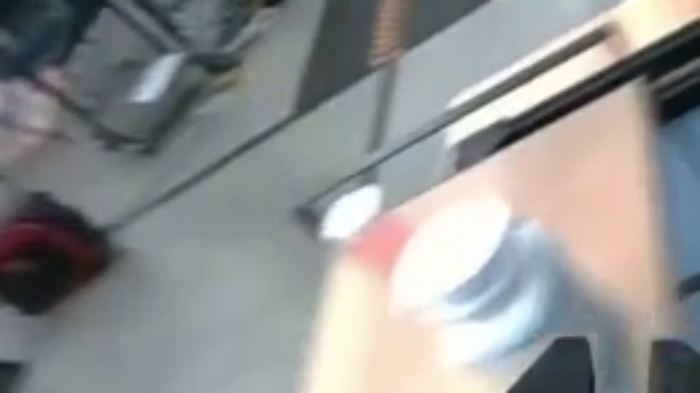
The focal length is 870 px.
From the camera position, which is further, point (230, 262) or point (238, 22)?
point (238, 22)

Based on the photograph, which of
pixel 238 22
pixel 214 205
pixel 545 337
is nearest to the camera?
pixel 545 337

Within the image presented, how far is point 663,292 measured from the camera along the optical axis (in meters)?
0.31

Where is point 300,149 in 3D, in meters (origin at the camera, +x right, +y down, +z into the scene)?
(-0.161, -0.166, 3.238)

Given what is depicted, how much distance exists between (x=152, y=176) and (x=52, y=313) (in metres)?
0.71

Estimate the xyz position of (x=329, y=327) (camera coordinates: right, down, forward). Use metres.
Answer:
(-0.009, 0.067, 0.458)

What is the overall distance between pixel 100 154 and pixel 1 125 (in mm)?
464

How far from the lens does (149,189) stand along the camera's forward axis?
4.07 meters

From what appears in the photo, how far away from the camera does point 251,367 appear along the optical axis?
253.1 cm

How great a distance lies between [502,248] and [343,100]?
3.03 m

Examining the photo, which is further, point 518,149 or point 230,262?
point 230,262

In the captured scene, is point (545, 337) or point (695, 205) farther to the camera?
point (695, 205)

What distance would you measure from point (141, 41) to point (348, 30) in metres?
1.44

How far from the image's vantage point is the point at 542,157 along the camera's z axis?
419 mm

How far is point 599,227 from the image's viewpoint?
0.36 m

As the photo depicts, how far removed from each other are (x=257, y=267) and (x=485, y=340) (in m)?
2.65

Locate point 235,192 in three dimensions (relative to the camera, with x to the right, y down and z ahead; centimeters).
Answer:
(-40.5, -1.2, 341.9)

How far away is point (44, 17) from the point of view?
420.1 centimetres

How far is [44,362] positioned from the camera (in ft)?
11.97

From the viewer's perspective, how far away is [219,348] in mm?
2732

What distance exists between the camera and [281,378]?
2.39 metres

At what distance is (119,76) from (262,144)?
1428 mm

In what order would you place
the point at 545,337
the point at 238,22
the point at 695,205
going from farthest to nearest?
the point at 238,22 → the point at 695,205 → the point at 545,337
